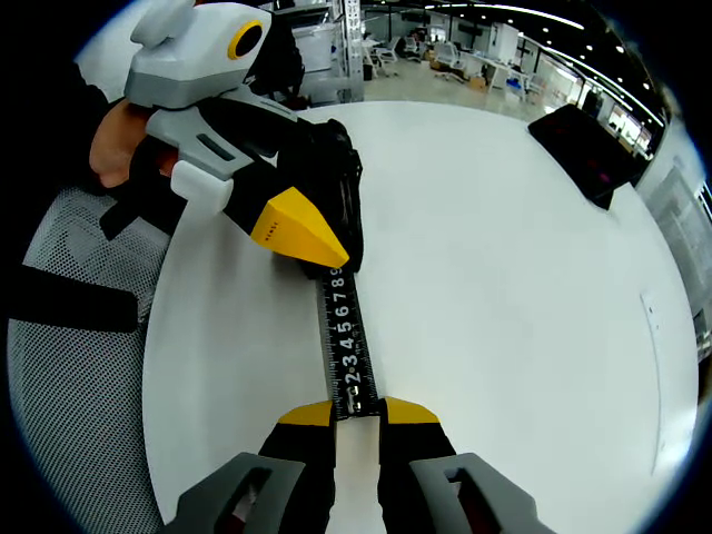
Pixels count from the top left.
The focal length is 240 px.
1. What's the distance from my viewpoint to the case at x=334, y=190?
Around 13.0 centimeters.
2. I want to know how far the numbered blade at x=344, y=339 is from the case at x=334, y=190.
Around 8.4 centimeters.
3. What's the z-distance of the point at x=297, y=323 from the camera?
Around 14.7 centimeters.
4. Report the depth value at the point at x=219, y=374.
Around 13.2 centimeters.
5. What's the 3D distance the point at x=381, y=314 to the point at x=297, y=266?
Around 6.9 centimeters.
